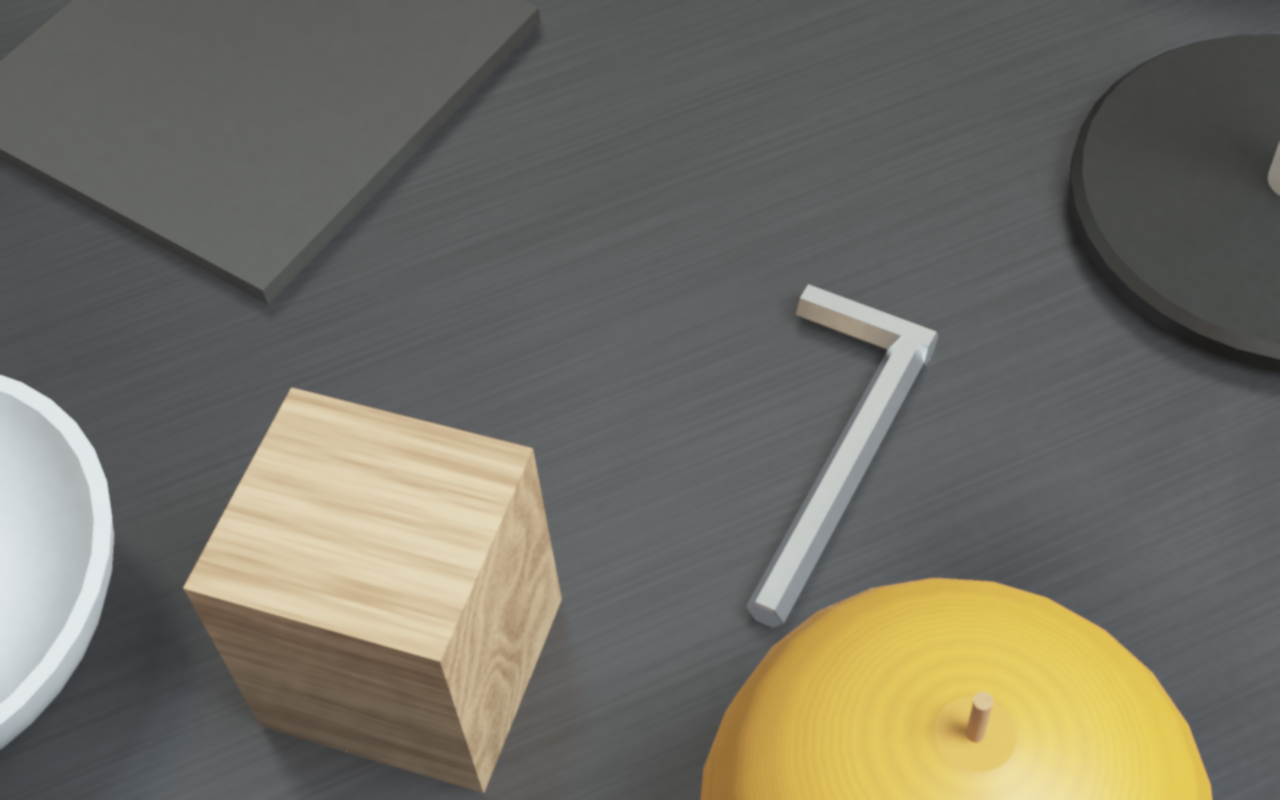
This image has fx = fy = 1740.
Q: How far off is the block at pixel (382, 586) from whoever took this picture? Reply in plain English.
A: From the viewpoint of this photo, the block at pixel (382, 586) is 269 mm away.
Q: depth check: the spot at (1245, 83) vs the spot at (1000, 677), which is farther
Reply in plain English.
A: Between the spot at (1245, 83) and the spot at (1000, 677), the more distant from the lens is the spot at (1245, 83).
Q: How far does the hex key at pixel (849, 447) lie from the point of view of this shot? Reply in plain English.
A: Relative to the camera, the hex key at pixel (849, 447) sits at a depth of 332 mm.
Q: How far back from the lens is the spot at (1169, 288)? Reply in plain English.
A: The spot at (1169, 288) sits 348 mm from the camera.
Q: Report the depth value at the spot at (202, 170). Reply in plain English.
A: In this image, the depth of the spot at (202, 170) is roughly 385 mm.
